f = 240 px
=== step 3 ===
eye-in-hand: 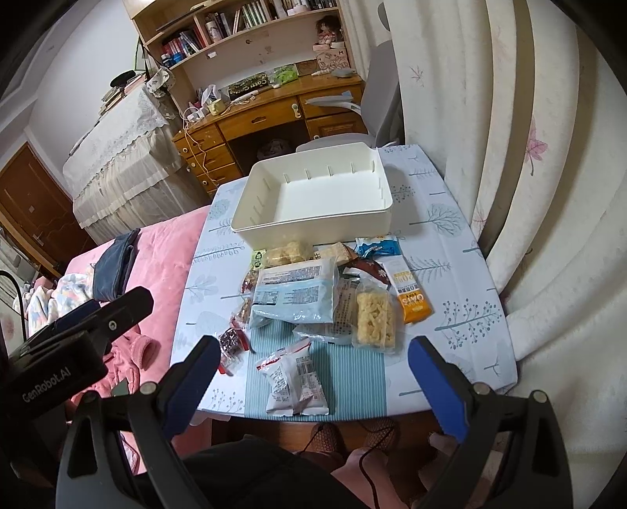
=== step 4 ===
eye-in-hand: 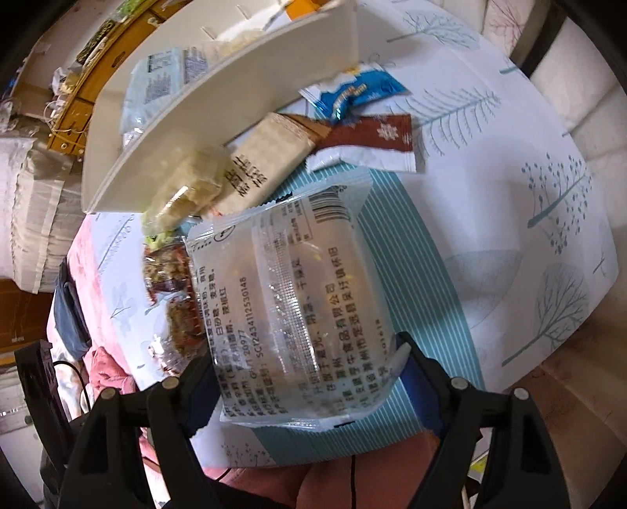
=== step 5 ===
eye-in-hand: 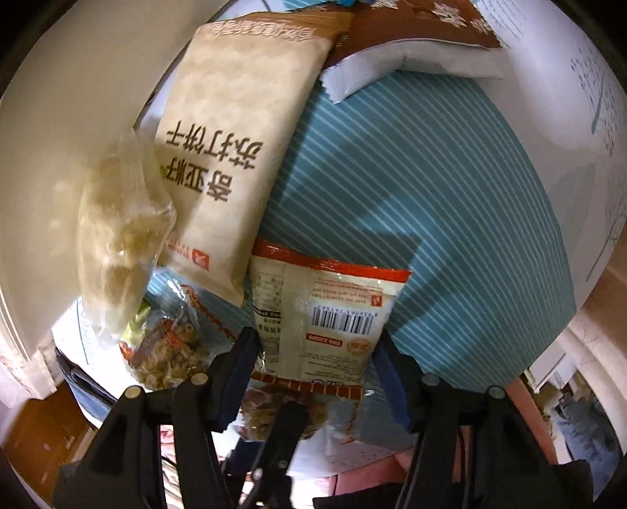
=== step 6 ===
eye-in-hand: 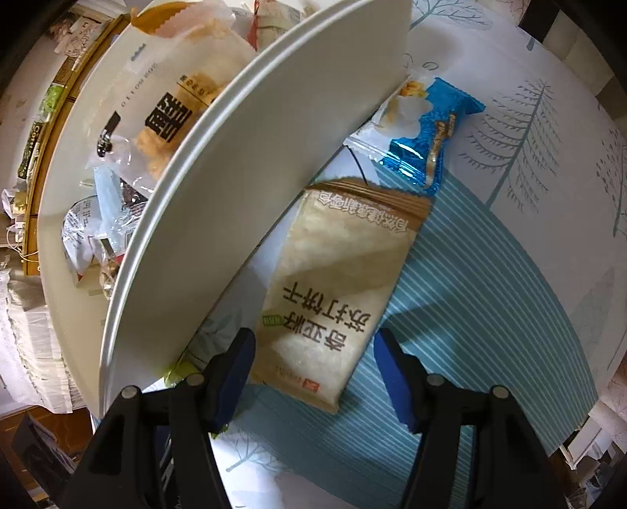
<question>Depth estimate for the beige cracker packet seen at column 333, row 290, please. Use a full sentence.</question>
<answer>The picture puts the beige cracker packet seen at column 333, row 290 at a depth of 118 millimetres.</answer>
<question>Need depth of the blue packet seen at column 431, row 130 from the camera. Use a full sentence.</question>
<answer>Along the camera's viewing axis, the blue packet seen at column 431, row 130 is 91 millimetres out.</answer>
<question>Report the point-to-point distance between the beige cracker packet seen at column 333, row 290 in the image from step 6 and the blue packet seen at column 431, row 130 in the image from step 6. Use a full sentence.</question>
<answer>The 3D distance between the beige cracker packet seen at column 333, row 290 in the image from step 6 and the blue packet seen at column 431, row 130 in the image from step 6 comes to 94 millimetres.</answer>
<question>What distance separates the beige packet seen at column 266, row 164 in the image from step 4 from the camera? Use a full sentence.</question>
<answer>The distance between the camera and the beige packet seen at column 266, row 164 in the image from step 4 comes out to 173 millimetres.</answer>
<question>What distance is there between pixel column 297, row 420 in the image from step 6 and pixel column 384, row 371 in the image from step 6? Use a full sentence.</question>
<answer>As the crow flies, pixel column 297, row 420 in the image from step 6 to pixel column 384, row 371 in the image from step 6 is 80 millimetres.</answer>
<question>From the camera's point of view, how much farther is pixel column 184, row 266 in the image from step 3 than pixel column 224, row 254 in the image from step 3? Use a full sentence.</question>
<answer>Along the optical axis, pixel column 184, row 266 in the image from step 3 is offset behind pixel column 224, row 254 in the image from step 3 by 210 millimetres.</answer>
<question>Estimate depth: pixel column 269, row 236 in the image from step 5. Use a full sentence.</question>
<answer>Seen from the camera, pixel column 269, row 236 in the image from step 5 lies at a depth of 104 millimetres.</answer>
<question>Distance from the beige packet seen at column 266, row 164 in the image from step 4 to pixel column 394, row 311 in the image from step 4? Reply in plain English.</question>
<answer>Straight-line distance, pixel column 394, row 311 in the image from step 4 to the beige packet seen at column 266, row 164 in the image from step 4: 149 millimetres.</answer>
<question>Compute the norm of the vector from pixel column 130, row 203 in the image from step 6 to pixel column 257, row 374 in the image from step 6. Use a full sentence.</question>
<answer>In the real scene, pixel column 130, row 203 in the image from step 6 and pixel column 257, row 374 in the image from step 6 are separated by 149 millimetres, point to point.</answer>
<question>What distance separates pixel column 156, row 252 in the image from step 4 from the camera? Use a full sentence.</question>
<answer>The picture puts pixel column 156, row 252 in the image from step 4 at a depth of 186 millimetres.</answer>
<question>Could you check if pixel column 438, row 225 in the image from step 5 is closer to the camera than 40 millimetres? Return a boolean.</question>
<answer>False</answer>
